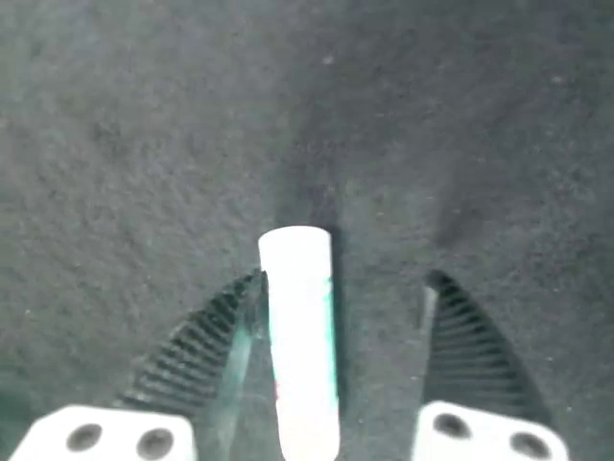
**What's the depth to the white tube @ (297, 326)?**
about 12.5 cm

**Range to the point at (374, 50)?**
about 11.8 cm

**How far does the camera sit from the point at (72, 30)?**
about 12.5 cm

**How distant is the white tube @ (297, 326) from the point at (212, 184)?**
about 5.1 cm

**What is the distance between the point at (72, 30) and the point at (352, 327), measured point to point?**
about 12.5 cm

